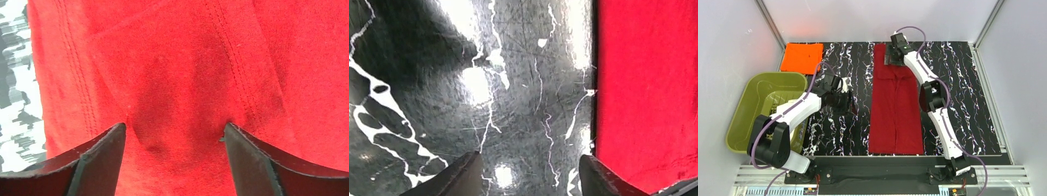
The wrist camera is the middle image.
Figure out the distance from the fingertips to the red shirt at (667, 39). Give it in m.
0.158 metres.
